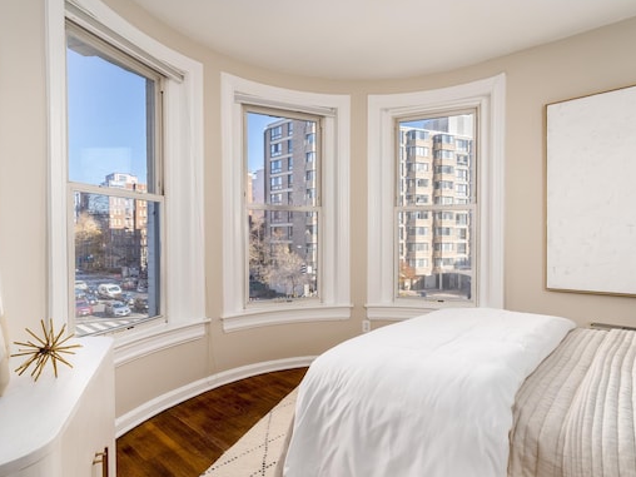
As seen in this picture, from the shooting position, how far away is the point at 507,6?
91.2 inches

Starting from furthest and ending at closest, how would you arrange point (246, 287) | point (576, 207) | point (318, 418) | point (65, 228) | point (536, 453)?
point (246, 287) → point (576, 207) → point (65, 228) → point (318, 418) → point (536, 453)

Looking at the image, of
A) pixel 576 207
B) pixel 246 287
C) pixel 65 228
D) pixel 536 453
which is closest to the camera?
pixel 536 453

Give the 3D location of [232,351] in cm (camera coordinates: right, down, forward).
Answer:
(-66, 87, 299)

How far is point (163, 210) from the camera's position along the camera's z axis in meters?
2.61

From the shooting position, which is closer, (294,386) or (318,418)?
(318,418)

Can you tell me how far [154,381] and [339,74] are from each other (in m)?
2.69

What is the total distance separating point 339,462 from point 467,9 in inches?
99.2

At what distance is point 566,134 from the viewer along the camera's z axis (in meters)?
2.65

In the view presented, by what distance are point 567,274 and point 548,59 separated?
1531mm

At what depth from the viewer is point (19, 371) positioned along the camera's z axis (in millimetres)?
1040

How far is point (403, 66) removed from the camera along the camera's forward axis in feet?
10.2

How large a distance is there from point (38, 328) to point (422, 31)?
2.74 m

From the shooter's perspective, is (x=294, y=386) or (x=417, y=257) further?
(x=417, y=257)

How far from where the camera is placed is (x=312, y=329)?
335 cm

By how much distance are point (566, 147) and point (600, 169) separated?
0.87ft

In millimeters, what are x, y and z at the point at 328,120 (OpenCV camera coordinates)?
(97, -1037, 3444)

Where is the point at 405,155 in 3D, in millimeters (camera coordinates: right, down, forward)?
(776, -733, 3444)

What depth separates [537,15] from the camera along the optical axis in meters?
2.40

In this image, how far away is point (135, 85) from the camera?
8.12 feet

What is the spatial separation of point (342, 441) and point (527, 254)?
2.24m

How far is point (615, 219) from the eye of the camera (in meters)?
2.46
